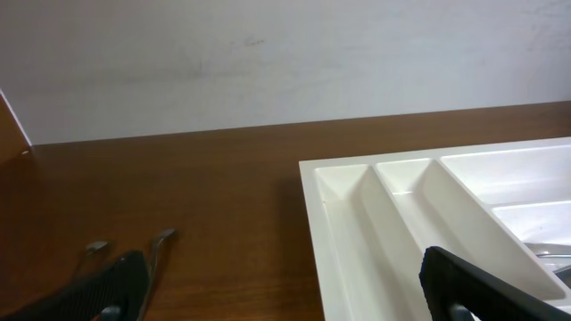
(1) What's the distance to the surface at column 49, row 130 from the camera position (inches)?
Solution: about 24.3 inches
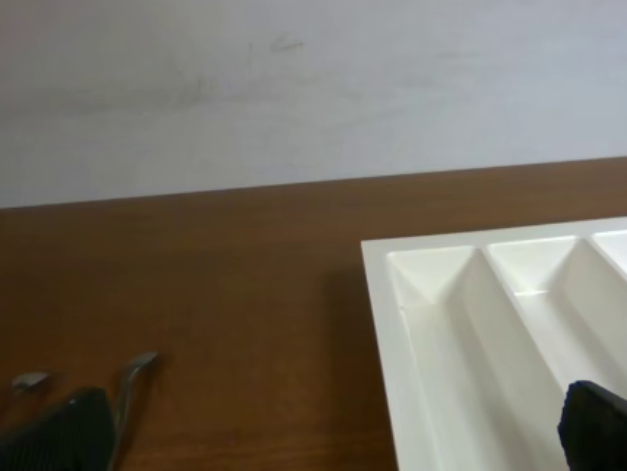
(2) What's the distance to the surface at column 211, row 209 from the camera position (inches)?
Solution: about 22.9 inches
